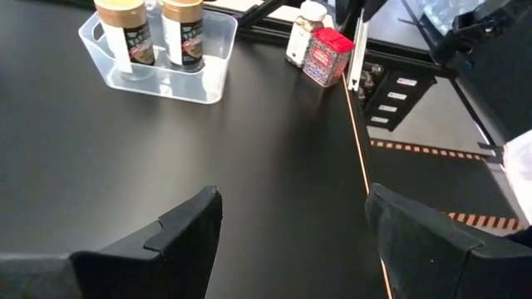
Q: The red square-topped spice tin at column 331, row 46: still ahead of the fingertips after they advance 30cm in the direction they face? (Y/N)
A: Y.
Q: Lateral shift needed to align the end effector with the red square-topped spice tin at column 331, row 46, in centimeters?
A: I'd say 9.9cm to the right.
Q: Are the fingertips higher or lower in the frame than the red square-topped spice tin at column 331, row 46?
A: In the frame, the fingertips appear lower than the red square-topped spice tin at column 331, row 46.
